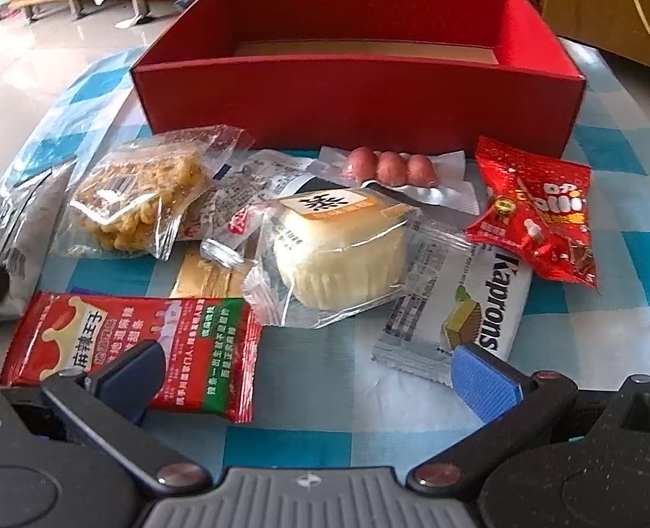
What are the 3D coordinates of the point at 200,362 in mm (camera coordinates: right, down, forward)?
(-52, 42, 178)

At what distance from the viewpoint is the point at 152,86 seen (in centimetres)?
24.5

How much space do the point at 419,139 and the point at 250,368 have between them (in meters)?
0.17

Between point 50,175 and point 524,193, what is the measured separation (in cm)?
31.0

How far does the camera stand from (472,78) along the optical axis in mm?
219

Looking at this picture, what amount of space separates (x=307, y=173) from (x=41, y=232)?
17.5cm

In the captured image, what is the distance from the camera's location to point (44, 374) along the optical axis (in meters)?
0.17

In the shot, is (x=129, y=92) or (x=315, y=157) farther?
(x=129, y=92)

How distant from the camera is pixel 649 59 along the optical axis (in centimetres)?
64.7

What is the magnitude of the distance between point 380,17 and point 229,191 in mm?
248

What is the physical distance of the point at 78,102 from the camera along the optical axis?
0.35 meters

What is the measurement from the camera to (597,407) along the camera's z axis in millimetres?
76

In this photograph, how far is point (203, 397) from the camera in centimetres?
16.8

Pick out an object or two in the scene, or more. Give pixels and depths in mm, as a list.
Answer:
- red chili-strip packet (186, 344): 183 mm

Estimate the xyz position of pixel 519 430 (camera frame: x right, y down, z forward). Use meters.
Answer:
(0.034, 0.030, 0.068)

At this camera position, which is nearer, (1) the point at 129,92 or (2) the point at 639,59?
(1) the point at 129,92

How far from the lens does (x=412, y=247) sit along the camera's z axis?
0.20 metres

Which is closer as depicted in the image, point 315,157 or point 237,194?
point 237,194
